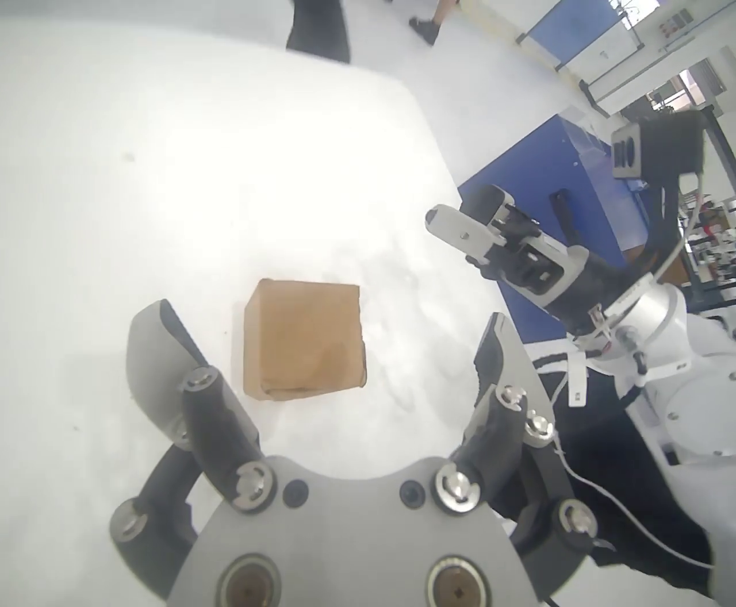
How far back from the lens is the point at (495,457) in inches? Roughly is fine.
Approximately 3 inches.
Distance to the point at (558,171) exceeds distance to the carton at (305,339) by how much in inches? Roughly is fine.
Approximately 12 inches.
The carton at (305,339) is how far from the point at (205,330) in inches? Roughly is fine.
Approximately 4 inches.
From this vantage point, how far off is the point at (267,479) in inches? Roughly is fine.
Approximately 2 inches.
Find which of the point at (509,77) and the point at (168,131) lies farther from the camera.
The point at (509,77).
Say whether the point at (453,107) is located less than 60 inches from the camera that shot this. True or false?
False.
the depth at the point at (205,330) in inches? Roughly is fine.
Approximately 9 inches.
